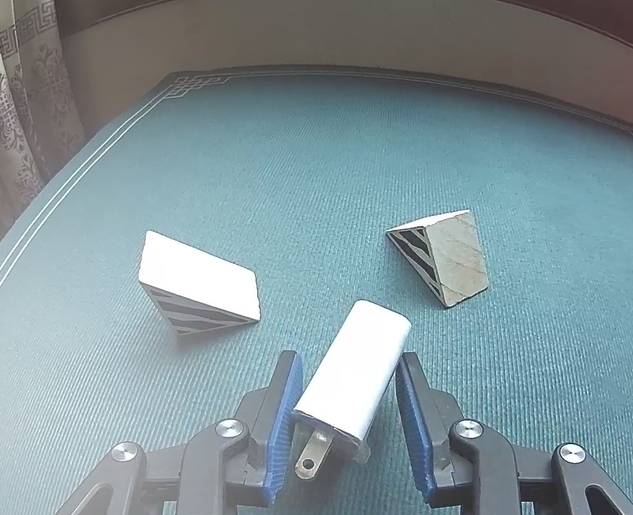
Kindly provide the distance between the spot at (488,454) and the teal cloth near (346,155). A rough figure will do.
9 in.
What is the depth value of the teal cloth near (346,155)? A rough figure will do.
10 in.
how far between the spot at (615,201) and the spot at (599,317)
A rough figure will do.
6 in.
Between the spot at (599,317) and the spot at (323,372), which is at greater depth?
The spot at (599,317).
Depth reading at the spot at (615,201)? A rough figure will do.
9 in.
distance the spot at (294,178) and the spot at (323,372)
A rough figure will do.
6 in.
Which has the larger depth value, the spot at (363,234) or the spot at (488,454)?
The spot at (363,234).
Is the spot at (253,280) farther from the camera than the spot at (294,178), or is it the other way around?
The spot at (294,178).
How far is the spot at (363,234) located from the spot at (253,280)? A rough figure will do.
3 in.
